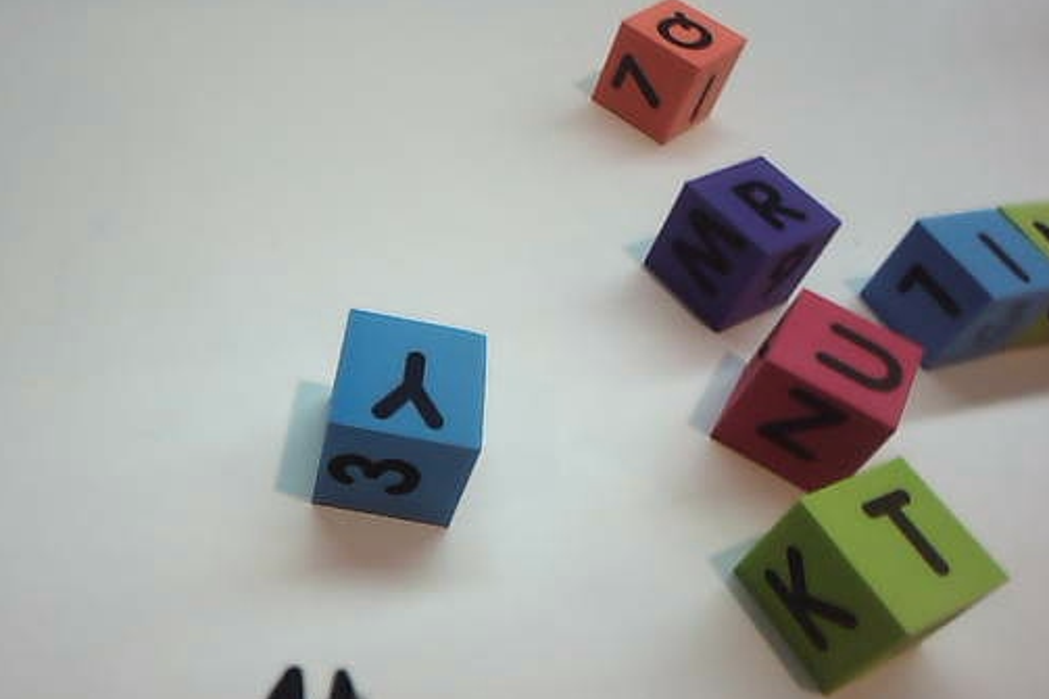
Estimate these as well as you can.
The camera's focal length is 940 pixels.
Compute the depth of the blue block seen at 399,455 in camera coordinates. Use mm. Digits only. 306
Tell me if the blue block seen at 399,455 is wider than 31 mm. yes
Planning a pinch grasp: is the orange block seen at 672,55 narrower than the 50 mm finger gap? no
